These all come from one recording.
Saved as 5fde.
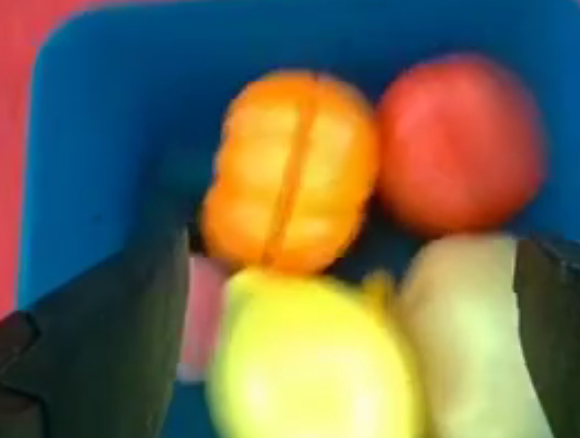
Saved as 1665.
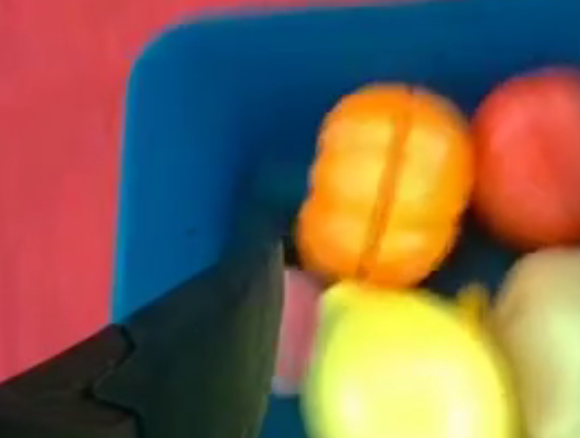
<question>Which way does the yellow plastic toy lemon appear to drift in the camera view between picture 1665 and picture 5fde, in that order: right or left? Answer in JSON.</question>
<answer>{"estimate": "left"}</answer>
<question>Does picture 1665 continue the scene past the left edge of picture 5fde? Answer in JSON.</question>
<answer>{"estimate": "yes"}</answer>
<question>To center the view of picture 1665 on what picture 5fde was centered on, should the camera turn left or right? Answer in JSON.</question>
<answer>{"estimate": "right"}</answer>
